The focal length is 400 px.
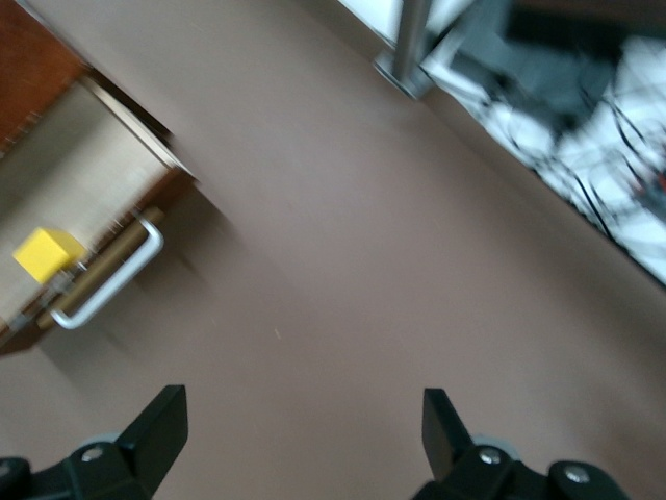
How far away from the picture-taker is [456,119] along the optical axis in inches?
25.44

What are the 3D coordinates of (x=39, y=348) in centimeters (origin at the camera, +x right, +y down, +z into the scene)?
(-47.9, 15.6, 64.3)

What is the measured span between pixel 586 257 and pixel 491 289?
154 millimetres

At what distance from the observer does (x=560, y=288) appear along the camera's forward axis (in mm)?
613

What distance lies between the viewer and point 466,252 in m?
0.62

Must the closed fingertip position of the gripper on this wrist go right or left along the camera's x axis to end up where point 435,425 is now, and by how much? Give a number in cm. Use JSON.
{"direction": "right", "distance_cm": 4.3}

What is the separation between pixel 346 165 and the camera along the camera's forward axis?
0.65m

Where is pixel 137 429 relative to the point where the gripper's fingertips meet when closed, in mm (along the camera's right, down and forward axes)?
(-48, -7, -46)

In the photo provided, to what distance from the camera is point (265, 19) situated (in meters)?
0.68

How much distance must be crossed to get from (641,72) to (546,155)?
0.600 ft

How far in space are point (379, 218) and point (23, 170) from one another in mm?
499

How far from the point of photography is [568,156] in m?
0.56

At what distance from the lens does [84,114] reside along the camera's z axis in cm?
53.2

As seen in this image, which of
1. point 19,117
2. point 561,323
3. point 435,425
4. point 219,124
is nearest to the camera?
point 435,425

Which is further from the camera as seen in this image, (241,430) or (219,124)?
(219,124)

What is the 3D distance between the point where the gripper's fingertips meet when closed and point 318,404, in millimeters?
483

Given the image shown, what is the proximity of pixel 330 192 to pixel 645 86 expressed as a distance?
476mm

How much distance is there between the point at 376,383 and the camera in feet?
2.01

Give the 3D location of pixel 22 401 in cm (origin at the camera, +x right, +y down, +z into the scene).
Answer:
(-49.9, 23.9, 63.6)

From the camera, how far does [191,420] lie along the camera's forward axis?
62.1 cm

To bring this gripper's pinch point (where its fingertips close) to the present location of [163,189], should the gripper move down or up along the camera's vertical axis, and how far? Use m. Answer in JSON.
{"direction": "up", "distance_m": 0.141}

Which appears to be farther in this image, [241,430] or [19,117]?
[241,430]

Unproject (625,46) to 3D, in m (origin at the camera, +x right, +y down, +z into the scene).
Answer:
(0.418, -0.295, 0.574)

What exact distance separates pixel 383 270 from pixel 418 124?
9.53 inches

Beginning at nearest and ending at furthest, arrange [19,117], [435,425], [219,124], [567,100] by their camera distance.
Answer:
[435,425]
[19,117]
[567,100]
[219,124]

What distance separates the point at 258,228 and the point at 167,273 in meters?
0.16
